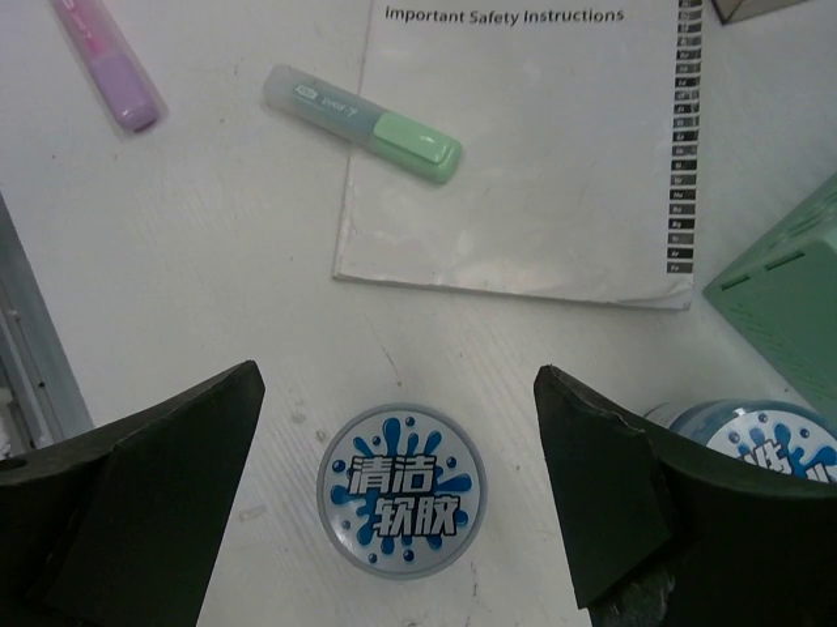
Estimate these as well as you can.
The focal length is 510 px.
If one arm comes in from the left edge of the photo and another from the right, which arm is nearer to the white instruction booklet, right or left?
Answer:
right
Seen from the camera, is the motion right or left when the hand shifts sideways from where the white instruction booklet is to where the pink highlighter at (97, 38) is?
Answer:
left
If a wipe transition reveals the image starting from the right edge, is the gripper revealed before or after the pink highlighter at (97, 38)?
Answer:
before
If the robot must leave behind whichever item appears nearer the bottom of the photo, which of the green highlighter at (411, 144) or the blue splash lid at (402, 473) does it take?
Answer:
the green highlighter
Assuming the blue splash lid and the pink highlighter at (97, 38) were identical in real size, which would cover more pixels, the pink highlighter at (97, 38) or the blue splash lid?
Answer:
the blue splash lid
